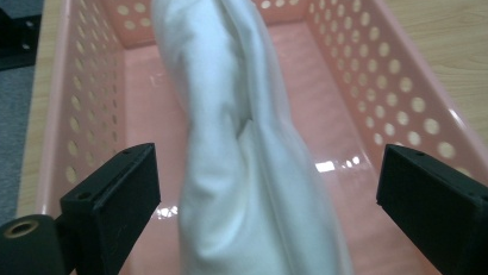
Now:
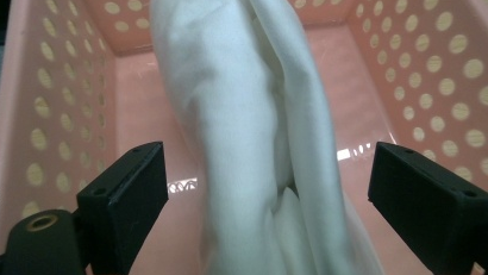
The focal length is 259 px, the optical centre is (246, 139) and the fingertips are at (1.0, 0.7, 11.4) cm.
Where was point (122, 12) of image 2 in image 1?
[129, 13]
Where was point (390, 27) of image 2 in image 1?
[331, 17]
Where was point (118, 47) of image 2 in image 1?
[127, 42]
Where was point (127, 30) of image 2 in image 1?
[134, 28]
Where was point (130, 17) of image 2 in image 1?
[136, 17]
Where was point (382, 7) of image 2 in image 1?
[324, 3]
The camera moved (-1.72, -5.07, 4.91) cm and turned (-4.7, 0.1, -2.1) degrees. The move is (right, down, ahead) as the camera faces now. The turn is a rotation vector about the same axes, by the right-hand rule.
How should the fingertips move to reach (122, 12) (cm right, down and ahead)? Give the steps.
Match in image 1: (129, 13)
Lens distortion: small
Without the rotation = (129, 13) rotated by (4.7, -0.1, 2.1) degrees = (128, -19)
Parallax in y = -19 − 12 = -31 px
Pixels from centre = -19 − 139 = -158 px
Depth = (focal length × move down − pixels from centre × move ahead) / parallax = (259 × (-5.07) − (-158) × 4.91) / (-31) = (-1313.13 − (-775.78)) / (-31) = -537.35 / (-31) = 17.3 cm
Right of the camera = (x − centre x) × depth / focal length = (122 − 246) × 17.3 / 259 = -8.3 cm
Down from the camera = (y − centre y) × depth / focal length = (12 − 139) × 17.3 / 259 = -8.5 cm
From the fingertips = (right, down, depth) − fingertips = (-8.3, -8.5, 17.3) − (1.0, 0.7, 11.4) = (-9.3, -9.2, 5.9) cm
Is that point where the fingertips would close? no
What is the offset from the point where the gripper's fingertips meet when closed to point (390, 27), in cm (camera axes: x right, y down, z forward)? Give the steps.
Match in image 1: (331, 17)
Lens distortion: small
Without the rotation = (331, 17) rotated by (4.7, -0.1, 2.1) degrees = (339, -7)
Parallax in x = 339 − 390 = -51 px
Pixels from centre = 339 − 246 = 93 px
Depth = (focal length × move right − pixels from centre × move ahead) / parallax = (259 × (-1.72) − 93 × 4.91) / (-51) = (-445.48 − 456.63) / (-51) = -902.11 / (-51) = 17.7 cm
Right of the camera ≈ 10.0 cm
Down from the camera ≈ -7.7 cm
From the fingertips = (right, down, depth) − fingertips = (10.0, -7.7, 17.7) − (1.0, 0.7, 11.4) = (9.0, -8.4, 6.3) cm
Is that point where the fingertips would close? no
